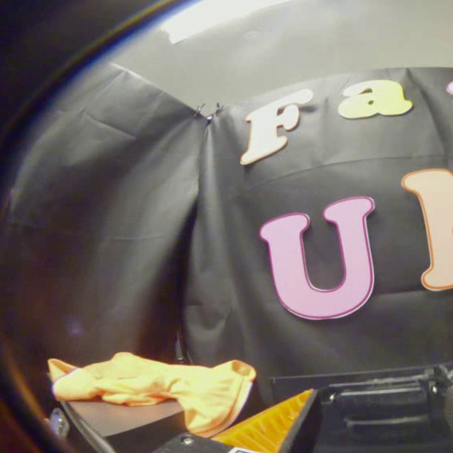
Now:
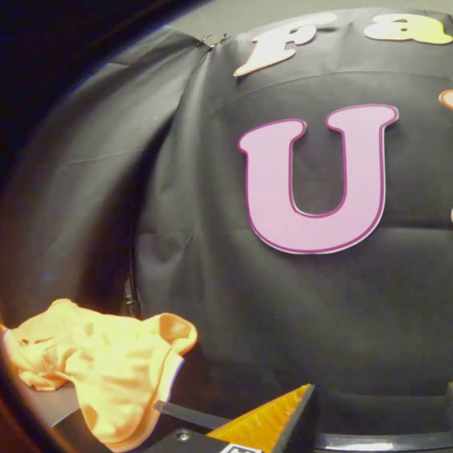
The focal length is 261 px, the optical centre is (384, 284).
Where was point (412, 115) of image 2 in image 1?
[385, 200]
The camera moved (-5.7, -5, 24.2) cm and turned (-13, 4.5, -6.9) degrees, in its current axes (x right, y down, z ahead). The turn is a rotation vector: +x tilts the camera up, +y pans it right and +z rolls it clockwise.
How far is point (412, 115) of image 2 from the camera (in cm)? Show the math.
In image 1: (385, 200)
Lens distortion: too large to triangulate
Depth by eye ≈ 35.5 cm
